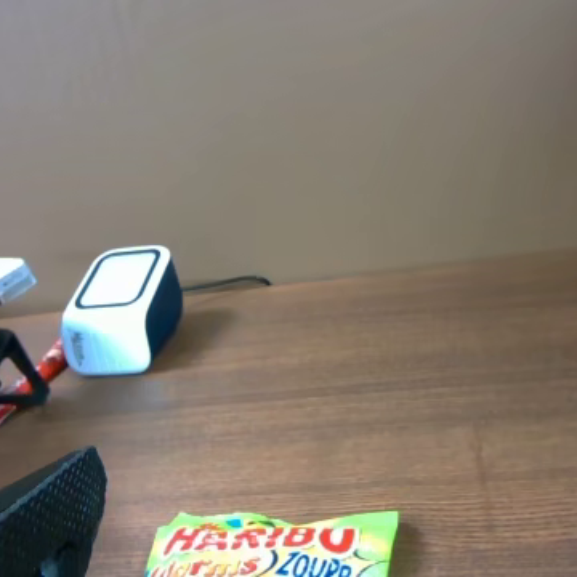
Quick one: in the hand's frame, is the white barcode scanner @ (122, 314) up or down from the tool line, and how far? down by 15.2 centimetres
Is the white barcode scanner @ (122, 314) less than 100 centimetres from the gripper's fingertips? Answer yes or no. yes
